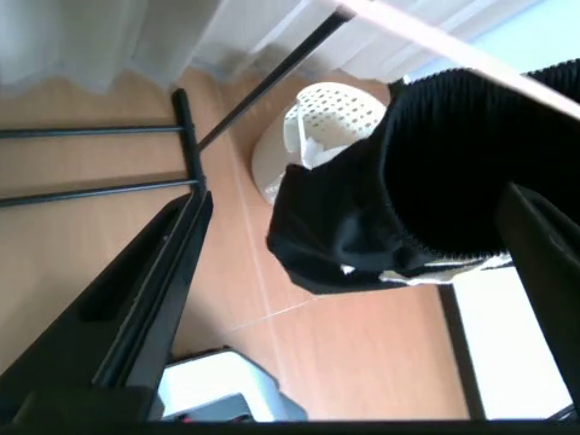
- What's the distance from my viewpoint to the spot at (119, 233)? Report lengths in cm.
- Around 110.5 cm
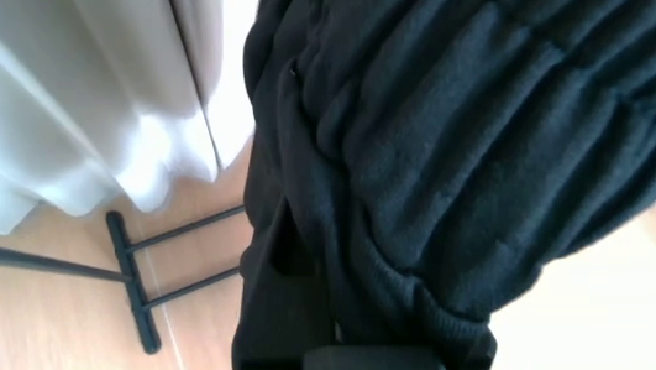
- What's the distance from my viewpoint to the spot at (183, 149)? Report lengths in cm.
- Around 105.9 cm
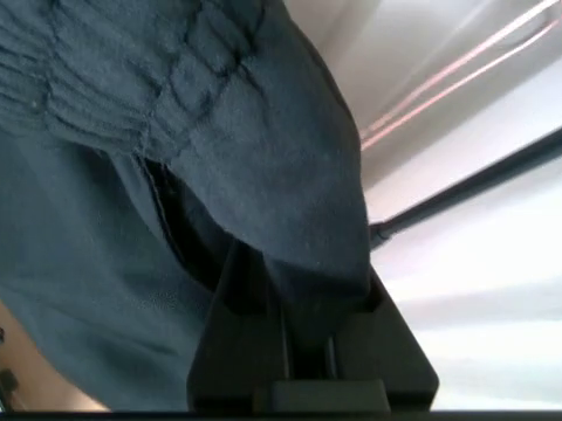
- What's the distance from my viewpoint to the spot at (408, 299)? Report lengths in cm.
- Around 96.7 cm
